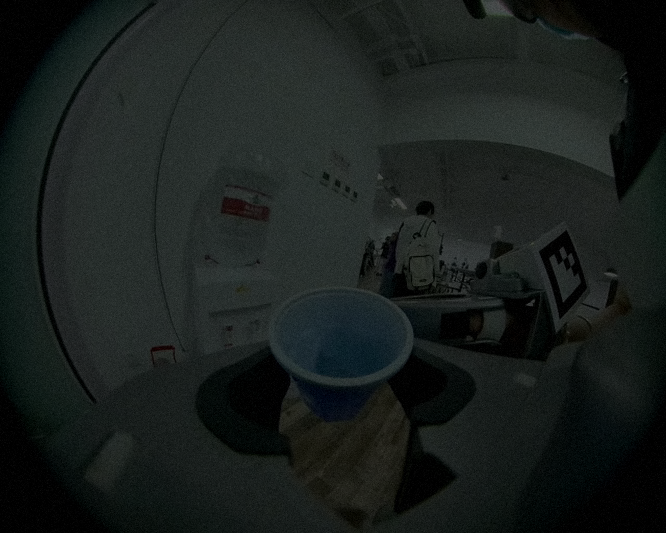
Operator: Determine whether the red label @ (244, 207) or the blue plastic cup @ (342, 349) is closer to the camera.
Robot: the blue plastic cup
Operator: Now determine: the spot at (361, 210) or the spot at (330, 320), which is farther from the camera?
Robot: the spot at (361, 210)
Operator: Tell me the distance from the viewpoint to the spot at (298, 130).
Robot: 74.7 centimeters
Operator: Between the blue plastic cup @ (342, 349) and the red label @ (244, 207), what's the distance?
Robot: 52.0 centimeters
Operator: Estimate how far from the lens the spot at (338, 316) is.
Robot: 11.8 centimeters
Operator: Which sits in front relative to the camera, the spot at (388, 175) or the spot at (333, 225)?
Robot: the spot at (333, 225)
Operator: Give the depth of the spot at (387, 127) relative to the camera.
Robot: 136.8 centimeters
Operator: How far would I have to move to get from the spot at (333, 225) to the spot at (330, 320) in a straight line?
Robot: 113.8 centimeters
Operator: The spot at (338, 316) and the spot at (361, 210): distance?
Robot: 148.4 centimeters
